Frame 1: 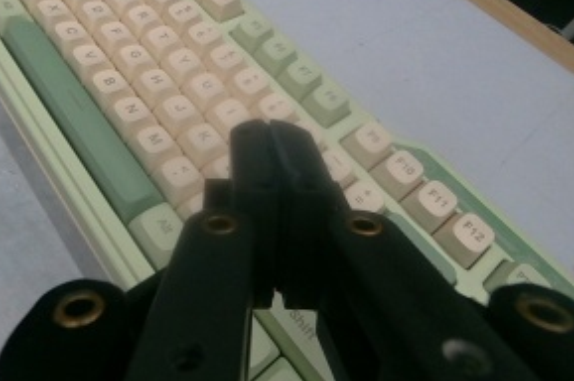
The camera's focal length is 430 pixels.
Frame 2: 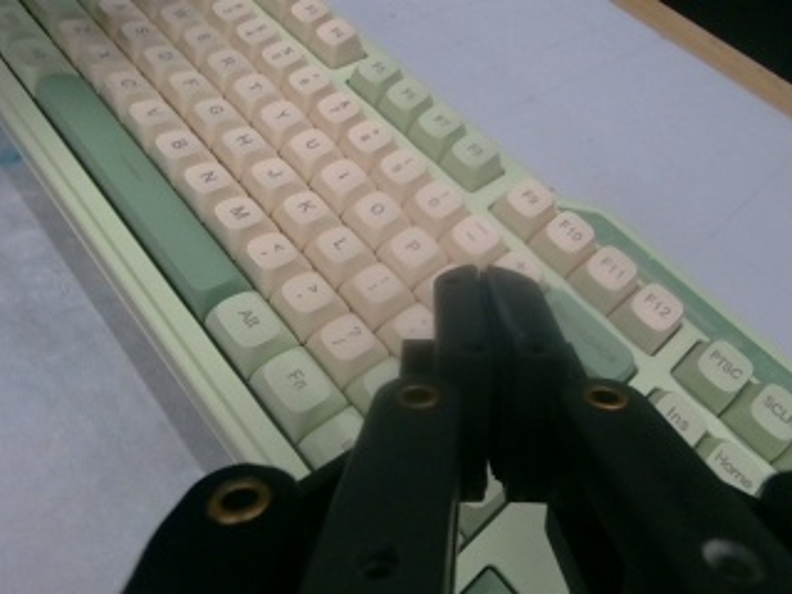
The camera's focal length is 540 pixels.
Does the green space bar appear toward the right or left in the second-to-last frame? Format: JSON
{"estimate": "left"}
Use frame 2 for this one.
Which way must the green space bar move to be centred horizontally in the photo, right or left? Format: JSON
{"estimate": "right"}
